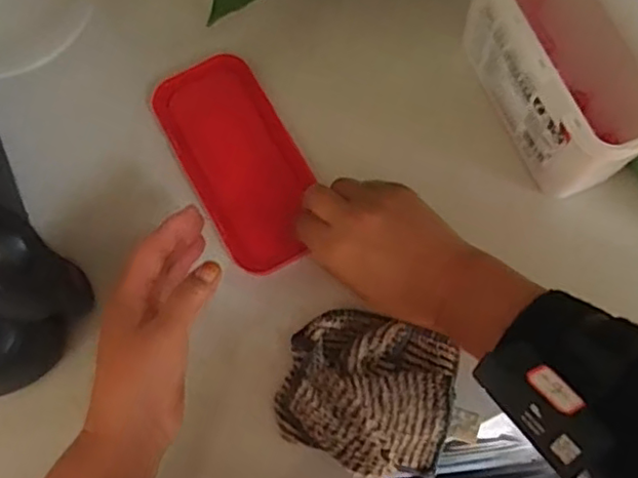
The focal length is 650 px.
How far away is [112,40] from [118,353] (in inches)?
11.92

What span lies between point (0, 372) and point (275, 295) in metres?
0.20

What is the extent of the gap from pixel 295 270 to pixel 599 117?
0.27 meters

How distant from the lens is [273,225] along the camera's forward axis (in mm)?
499

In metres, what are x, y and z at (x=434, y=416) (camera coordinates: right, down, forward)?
(0.081, 0.124, 0.456)

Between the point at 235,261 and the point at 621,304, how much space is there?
0.985ft

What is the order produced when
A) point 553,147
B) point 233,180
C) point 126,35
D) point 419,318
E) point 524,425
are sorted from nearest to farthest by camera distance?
point 524,425 < point 419,318 < point 553,147 < point 233,180 < point 126,35

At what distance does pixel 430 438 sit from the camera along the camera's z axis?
457 mm

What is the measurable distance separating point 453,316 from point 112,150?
315 mm

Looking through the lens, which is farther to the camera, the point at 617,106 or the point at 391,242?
the point at 617,106

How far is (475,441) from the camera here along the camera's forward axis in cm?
46.3

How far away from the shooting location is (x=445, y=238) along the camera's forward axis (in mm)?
404

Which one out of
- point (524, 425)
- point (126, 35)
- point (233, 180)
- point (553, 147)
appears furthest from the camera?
point (126, 35)

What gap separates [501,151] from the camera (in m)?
0.52

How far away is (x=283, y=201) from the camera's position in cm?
49.9

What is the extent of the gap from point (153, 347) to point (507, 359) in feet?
0.65

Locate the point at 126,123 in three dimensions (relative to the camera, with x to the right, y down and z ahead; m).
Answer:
(-0.161, -0.097, 0.547)

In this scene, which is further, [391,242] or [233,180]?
[233,180]

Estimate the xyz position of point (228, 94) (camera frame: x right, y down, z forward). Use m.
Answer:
(-0.073, -0.116, 0.524)

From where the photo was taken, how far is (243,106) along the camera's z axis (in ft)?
1.71

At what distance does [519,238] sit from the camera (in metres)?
0.51

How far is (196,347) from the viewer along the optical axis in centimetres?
50.9

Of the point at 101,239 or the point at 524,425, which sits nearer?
the point at 524,425
